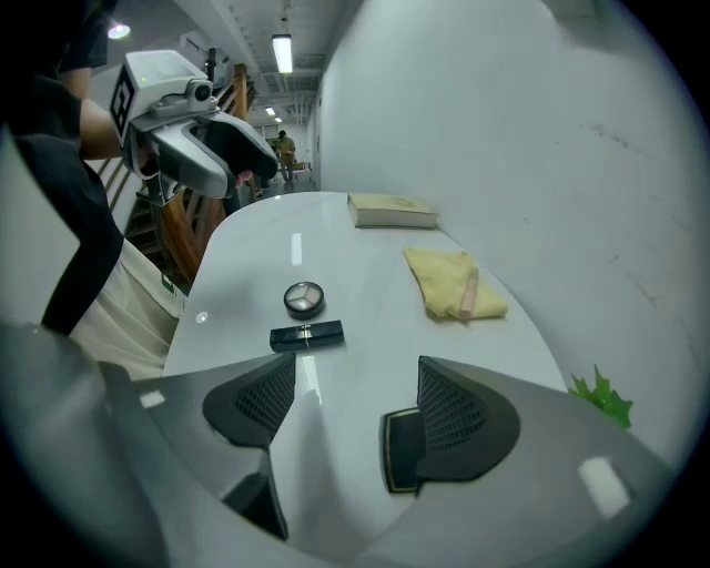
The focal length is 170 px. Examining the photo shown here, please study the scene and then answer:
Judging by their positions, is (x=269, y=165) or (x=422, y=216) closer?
(x=269, y=165)

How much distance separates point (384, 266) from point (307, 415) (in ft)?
0.77

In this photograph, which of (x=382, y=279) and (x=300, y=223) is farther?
(x=300, y=223)

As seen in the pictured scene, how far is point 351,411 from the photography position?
0.12m

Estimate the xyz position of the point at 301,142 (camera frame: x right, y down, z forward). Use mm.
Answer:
(-1513, -3801, 3775)

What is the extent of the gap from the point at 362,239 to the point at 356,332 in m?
0.22

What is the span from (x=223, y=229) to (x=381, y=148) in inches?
28.07

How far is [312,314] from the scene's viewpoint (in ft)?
0.62

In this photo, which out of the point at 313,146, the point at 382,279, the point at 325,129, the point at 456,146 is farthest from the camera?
the point at 313,146

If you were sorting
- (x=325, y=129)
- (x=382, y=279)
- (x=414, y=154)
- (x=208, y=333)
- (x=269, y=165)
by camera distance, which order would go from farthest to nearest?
(x=325, y=129)
(x=414, y=154)
(x=382, y=279)
(x=208, y=333)
(x=269, y=165)

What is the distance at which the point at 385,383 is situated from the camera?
0.478 ft

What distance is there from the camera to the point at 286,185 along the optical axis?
140.87 inches

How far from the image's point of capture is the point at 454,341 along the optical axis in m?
0.18

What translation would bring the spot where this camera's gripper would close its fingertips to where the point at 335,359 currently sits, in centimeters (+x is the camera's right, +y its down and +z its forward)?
(-1.3, 3.0, 5.4)

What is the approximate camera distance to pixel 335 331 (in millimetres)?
164

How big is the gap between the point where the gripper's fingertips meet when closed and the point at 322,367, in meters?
0.07

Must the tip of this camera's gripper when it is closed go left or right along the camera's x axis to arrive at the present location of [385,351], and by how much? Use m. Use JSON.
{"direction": "right", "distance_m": 0.039}

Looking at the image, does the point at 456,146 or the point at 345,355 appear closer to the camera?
the point at 345,355

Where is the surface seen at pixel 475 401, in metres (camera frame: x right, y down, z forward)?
(0.041, 0.042, 0.043)

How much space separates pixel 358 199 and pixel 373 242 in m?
0.15

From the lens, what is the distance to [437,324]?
199 millimetres

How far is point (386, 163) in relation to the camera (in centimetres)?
63.0

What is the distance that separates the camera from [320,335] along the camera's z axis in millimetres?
159

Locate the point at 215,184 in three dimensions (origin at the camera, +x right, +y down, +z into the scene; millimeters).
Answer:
(-106, -72, 95)

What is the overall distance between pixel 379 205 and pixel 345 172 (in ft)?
3.60

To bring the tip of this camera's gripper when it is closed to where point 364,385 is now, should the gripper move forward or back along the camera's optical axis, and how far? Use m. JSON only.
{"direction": "forward", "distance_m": 0.037}

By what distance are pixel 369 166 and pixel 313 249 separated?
74.1cm
